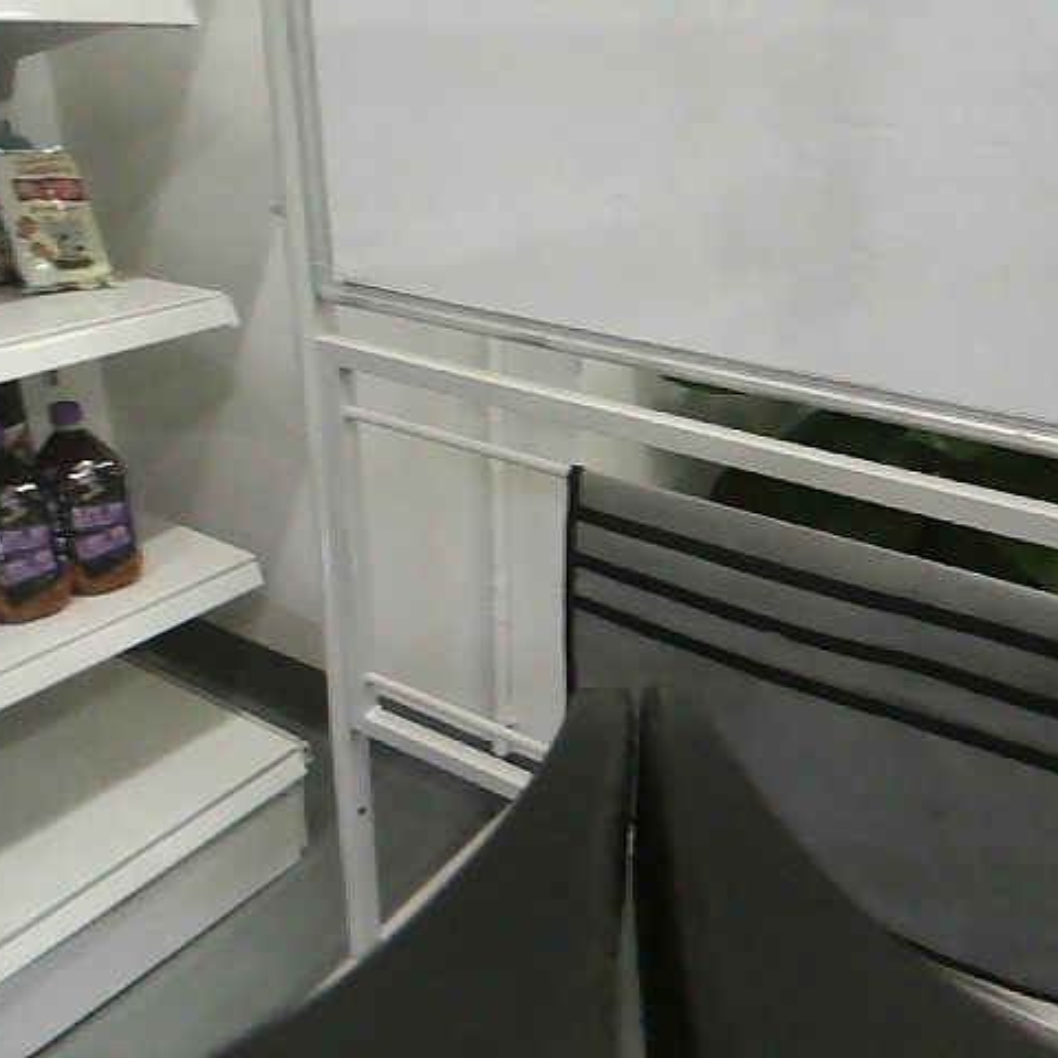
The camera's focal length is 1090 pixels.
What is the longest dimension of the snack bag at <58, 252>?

5.9 inches.

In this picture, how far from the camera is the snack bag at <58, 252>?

45.0 inches.

